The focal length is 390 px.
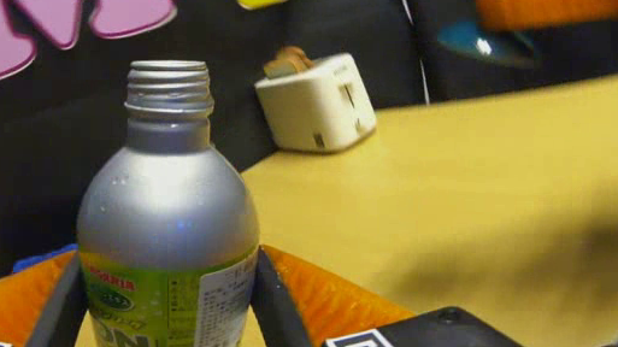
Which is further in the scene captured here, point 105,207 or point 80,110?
point 80,110

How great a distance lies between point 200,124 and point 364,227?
293mm

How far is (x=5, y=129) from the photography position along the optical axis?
0.363 meters

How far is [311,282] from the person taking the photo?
0.126 m

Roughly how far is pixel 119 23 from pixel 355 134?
0.394 meters

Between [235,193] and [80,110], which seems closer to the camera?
[235,193]

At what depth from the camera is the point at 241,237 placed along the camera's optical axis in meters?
0.109

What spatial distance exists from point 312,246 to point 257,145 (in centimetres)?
35.0

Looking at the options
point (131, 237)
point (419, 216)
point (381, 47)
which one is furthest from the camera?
point (381, 47)

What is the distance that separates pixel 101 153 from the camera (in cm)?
46.5

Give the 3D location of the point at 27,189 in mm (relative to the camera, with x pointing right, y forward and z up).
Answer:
(-353, 404, -45)

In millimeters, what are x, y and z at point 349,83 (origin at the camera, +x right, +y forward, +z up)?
(65, 567, 147)

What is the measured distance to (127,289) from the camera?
97 millimetres

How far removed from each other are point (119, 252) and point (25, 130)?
0.423m

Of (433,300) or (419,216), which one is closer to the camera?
(433,300)

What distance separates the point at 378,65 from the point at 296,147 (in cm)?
21.2

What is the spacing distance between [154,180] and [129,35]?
0.452m

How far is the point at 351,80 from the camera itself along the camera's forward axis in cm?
56.7

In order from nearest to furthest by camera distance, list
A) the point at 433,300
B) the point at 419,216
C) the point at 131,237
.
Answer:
the point at 131,237 < the point at 433,300 < the point at 419,216

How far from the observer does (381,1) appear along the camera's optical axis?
1.967ft

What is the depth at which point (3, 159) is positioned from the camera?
371 mm

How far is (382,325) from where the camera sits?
9.7cm

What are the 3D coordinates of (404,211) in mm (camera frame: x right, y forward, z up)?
(97, 380, -46)
